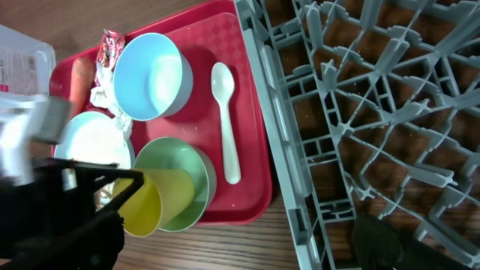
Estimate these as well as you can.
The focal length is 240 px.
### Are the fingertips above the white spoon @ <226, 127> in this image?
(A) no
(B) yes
(A) no

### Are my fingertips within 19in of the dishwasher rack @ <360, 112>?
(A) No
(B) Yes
(B) Yes

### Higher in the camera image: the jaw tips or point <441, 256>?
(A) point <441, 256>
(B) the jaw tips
(B) the jaw tips

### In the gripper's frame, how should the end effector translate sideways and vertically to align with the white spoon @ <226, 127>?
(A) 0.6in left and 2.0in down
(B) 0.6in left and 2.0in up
(A) 0.6in left and 2.0in down

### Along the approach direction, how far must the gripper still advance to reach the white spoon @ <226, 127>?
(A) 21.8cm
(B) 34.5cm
(A) 21.8cm

